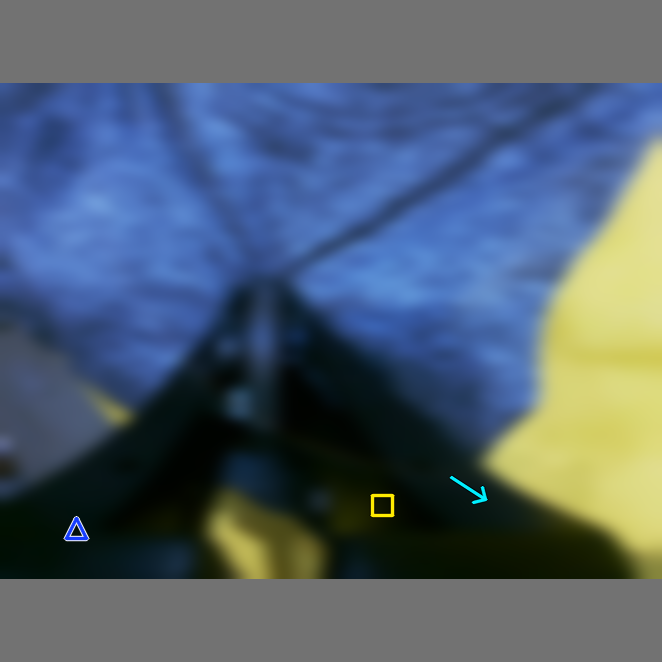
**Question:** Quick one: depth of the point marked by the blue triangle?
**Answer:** 0.044 metres.

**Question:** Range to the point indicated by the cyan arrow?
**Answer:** 0.055 metres.

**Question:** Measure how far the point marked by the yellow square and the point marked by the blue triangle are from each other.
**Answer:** 0.044 metres.

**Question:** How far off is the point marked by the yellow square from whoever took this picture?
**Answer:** 0.063 metres.

